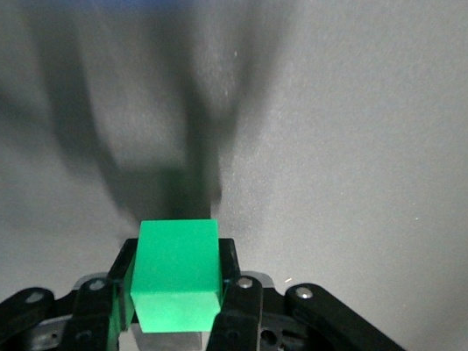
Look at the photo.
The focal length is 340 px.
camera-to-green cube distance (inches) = 5
